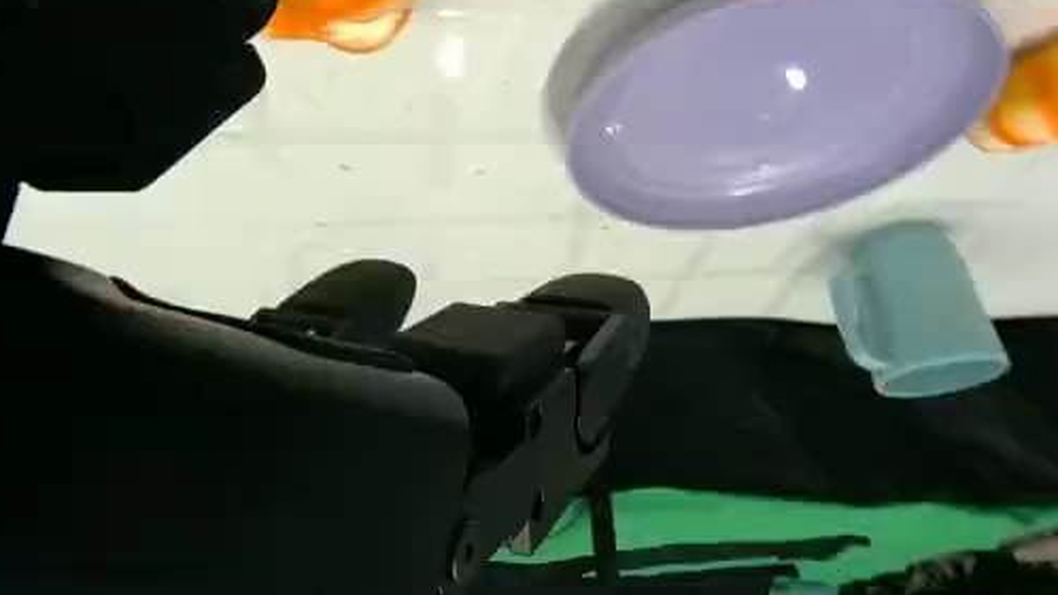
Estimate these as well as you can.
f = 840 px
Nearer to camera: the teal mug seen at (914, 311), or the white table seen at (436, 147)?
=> white table
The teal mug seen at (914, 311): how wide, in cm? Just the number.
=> 9.5
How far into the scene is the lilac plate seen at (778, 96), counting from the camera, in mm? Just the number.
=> 406
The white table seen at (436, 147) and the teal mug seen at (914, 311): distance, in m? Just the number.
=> 0.325
